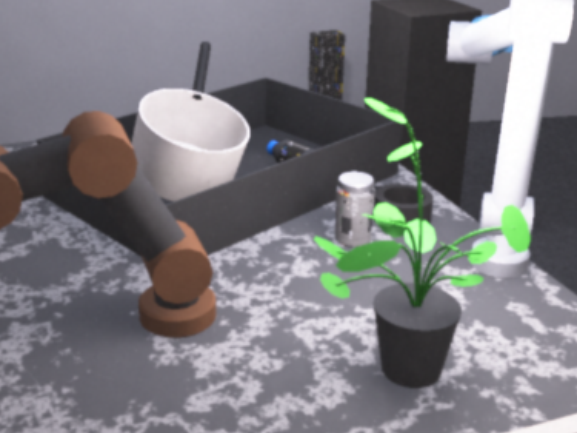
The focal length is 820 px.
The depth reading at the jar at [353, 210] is 139 centimeters.
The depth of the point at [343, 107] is 176 centimeters.
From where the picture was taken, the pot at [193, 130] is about 156 centimeters away.
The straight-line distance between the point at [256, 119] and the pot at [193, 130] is 39 centimeters.
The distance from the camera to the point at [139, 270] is 134 centimeters.
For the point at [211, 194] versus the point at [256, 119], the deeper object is the point at [256, 119].
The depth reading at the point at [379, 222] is 99 centimeters.
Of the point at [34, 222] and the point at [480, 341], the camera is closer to the point at [480, 341].
